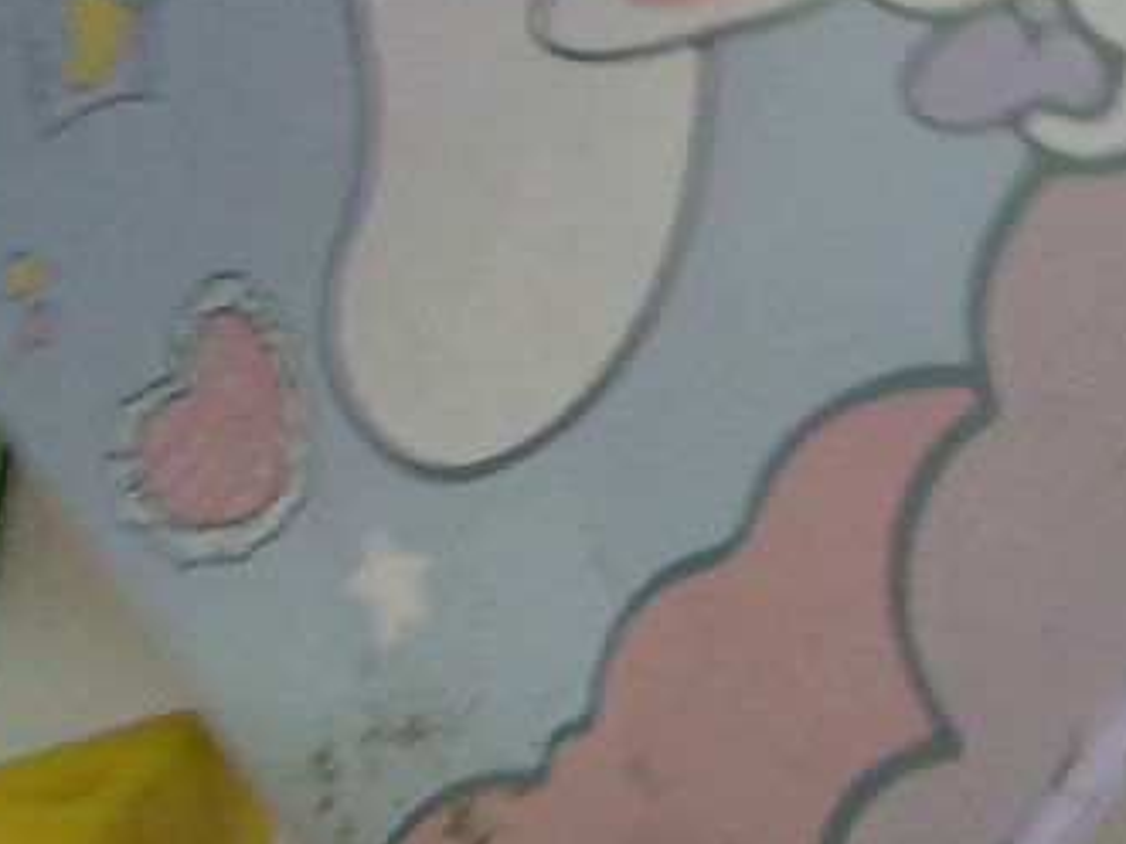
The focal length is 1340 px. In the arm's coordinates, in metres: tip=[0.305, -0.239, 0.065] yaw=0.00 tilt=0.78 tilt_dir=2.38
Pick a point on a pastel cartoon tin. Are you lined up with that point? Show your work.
Pastel cartoon tin: pixel (750, 144)
Going straight down, the gripper lands at: (741, 768)
Gap right in the picture: about 0.022 m
Gap up in the picture: about 0.038 m
Picture right, in the arm's axes = (cos(yaw), sin(yaw)) = (cos(0.00), sin(0.00)) = (1.000, 0.000)
Picture up, in the arm's axes = (-sin(yaw), cos(yaw)) = (0.000, 1.000)
Move = gap right * picture right + gap up * picture up = 0.022 * (1.000, 0.000) + 0.038 * (0.000, 1.000) = (0.022, 0.038) m
Goal = tip + move = (0.305, -0.239) + (0.022, 0.038) = (0.327, -0.201) m
Distance to move = sqrt(0.022^2 + 0.038^2) = 0.044 m
Lined up (within 0.02 m)? 0.044 >= 0.02, so no
